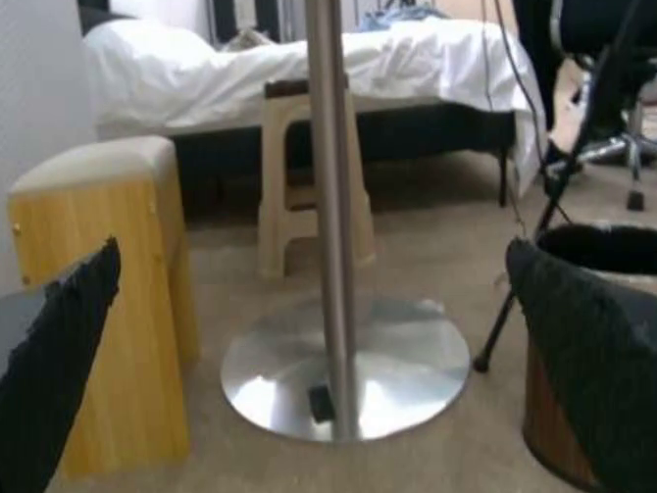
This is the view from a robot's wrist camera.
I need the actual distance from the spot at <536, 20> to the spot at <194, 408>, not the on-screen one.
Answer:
Around 186.8 cm.
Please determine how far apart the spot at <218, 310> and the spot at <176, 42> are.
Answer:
Around 102.1 cm.
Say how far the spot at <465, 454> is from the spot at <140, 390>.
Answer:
Around 55.6 cm.
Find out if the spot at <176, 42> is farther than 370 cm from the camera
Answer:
No.
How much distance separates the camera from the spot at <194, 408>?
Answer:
Around 96.1 cm.
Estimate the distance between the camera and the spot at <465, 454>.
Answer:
Around 80.5 cm.
